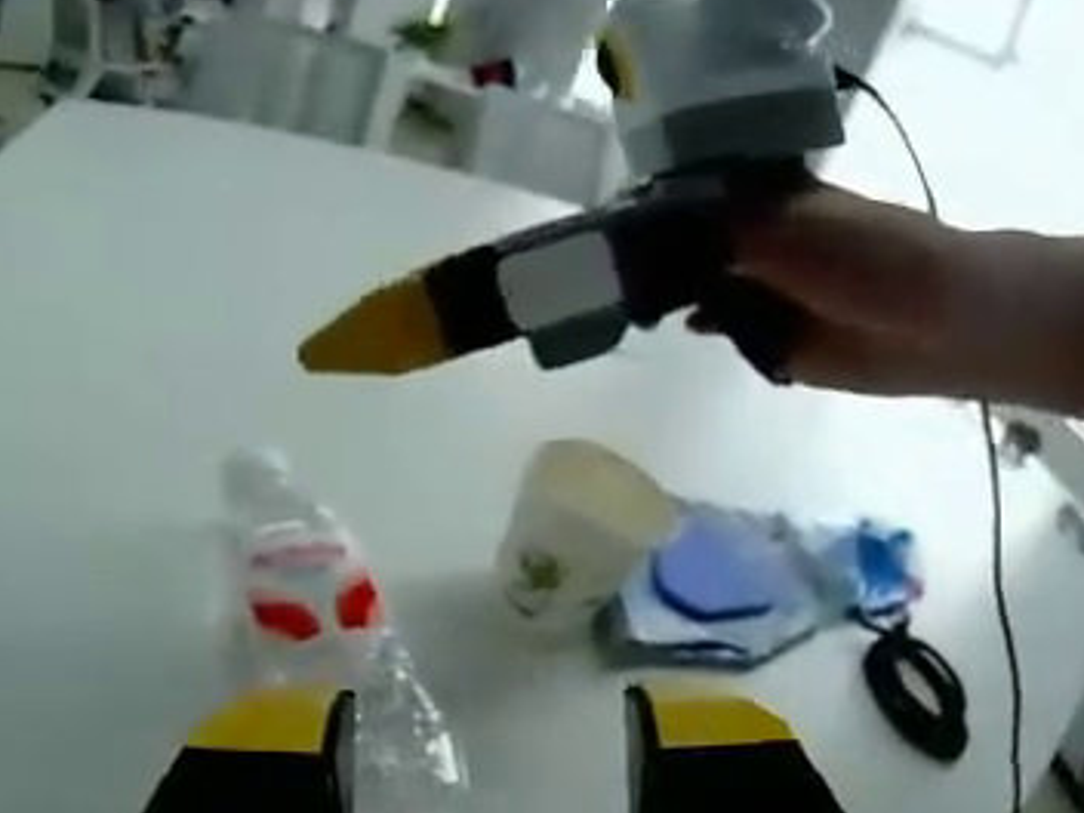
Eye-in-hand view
Operator: Width of the pale paper cup please.
[A] 56 mm [B] 86 mm
Robot: B
Operator: Distance from camera: which is greater, the white bench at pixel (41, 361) or the pale paper cup?
[A] the white bench [B] the pale paper cup
Robot: A
Operator: Can you measure the white bench to the pale paper cup at pixel (580, 528)?
[A] 319 mm [B] 149 mm
Robot: A
